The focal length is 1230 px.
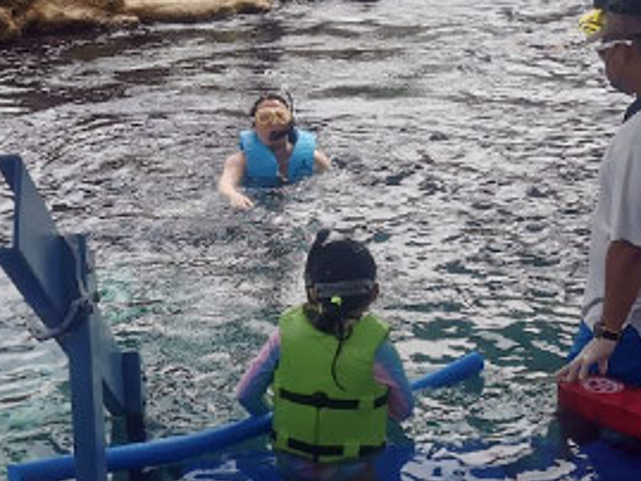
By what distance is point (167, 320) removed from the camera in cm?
588

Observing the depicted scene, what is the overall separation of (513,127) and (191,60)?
4451mm

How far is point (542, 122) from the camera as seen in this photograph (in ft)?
32.7

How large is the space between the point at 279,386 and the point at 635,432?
1.21 m

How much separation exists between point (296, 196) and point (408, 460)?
3712mm

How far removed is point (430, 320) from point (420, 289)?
1.38ft

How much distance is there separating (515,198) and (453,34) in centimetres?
721

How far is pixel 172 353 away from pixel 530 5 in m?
12.3

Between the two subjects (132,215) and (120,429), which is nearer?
(120,429)

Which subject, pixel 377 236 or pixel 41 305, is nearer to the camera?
pixel 41 305

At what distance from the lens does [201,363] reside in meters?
5.39

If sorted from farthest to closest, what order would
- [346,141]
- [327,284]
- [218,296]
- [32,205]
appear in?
1. [346,141]
2. [218,296]
3. [327,284]
4. [32,205]

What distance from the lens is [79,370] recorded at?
2913 mm

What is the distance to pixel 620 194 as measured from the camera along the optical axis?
3.94m

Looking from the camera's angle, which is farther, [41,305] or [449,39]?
[449,39]

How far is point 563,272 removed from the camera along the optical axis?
6.40m

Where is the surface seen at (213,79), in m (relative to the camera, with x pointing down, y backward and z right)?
(-1.56, -11.99, -1.04)

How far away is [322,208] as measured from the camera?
762 cm

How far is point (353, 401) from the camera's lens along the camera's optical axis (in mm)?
3847

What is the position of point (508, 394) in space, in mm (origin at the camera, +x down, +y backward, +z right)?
(618, -4960, 758)

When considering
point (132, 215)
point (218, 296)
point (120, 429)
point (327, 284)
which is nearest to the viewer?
point (327, 284)

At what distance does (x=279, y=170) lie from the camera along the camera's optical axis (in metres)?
7.86

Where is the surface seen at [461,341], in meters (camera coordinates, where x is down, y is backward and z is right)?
(0.45, -5.54, 0.63)
